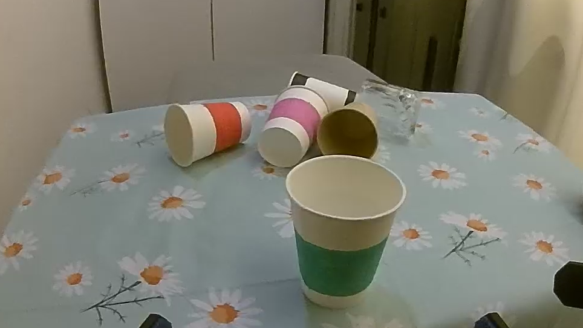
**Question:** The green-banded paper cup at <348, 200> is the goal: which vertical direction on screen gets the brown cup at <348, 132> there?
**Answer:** down

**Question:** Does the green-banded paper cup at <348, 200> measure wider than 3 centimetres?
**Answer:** Yes

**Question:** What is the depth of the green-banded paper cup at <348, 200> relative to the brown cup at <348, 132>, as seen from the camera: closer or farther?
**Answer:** closer

